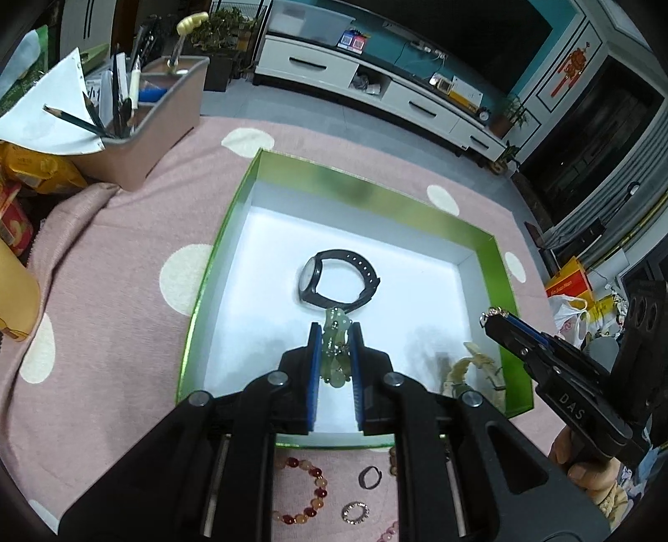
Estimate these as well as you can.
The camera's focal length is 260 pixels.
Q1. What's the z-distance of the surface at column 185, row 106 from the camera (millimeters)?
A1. 232 millimeters.

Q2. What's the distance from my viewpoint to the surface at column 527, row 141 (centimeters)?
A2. 184.6 centimeters.

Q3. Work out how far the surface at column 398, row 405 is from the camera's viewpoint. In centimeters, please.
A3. 6.4 centimeters.

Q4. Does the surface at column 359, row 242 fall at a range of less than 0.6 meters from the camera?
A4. Yes.

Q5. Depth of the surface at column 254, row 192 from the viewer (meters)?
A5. 0.230 meters.

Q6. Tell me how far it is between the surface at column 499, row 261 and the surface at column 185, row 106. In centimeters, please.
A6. 41.8 centimeters.

